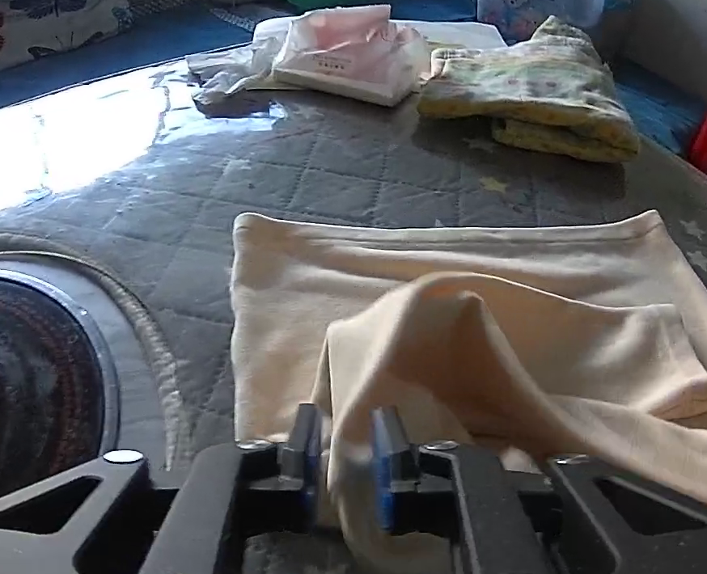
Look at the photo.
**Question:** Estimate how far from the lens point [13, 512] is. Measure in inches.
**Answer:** 3

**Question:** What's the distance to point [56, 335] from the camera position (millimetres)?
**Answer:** 297

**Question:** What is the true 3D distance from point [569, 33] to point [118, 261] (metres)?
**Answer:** 0.49

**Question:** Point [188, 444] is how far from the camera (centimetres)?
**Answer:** 25

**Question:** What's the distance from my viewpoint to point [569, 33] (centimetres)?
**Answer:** 56

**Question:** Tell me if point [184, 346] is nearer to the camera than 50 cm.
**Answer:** Yes.

